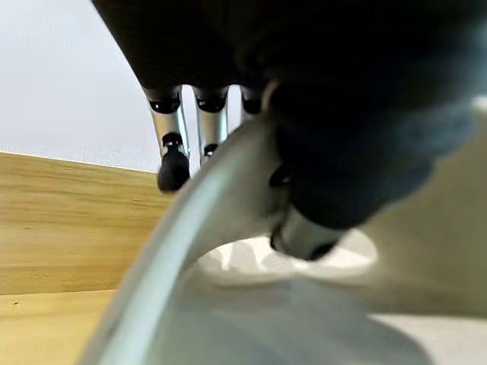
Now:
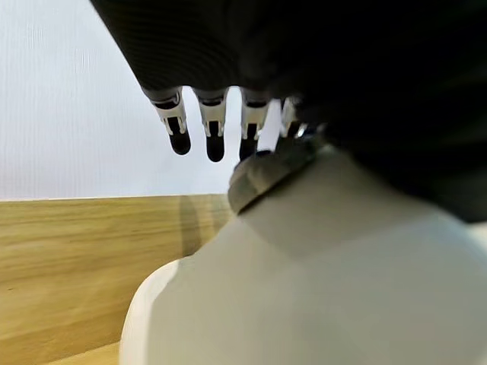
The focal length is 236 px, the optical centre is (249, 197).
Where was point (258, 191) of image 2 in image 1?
moved
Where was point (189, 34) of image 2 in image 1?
on the gripper
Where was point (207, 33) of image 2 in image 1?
on the gripper
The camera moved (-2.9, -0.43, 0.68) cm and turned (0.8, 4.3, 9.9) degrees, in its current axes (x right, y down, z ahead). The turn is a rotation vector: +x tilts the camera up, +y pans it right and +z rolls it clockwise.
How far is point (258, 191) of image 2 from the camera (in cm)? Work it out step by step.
Match in image 1: it moved, so can't triangulate
Estimated depth ≈ 7.1 cm
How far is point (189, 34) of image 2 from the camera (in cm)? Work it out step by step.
Match in image 1: it moves with the camera, so can't triangulate
Estimated depth ≈ 5.0 cm
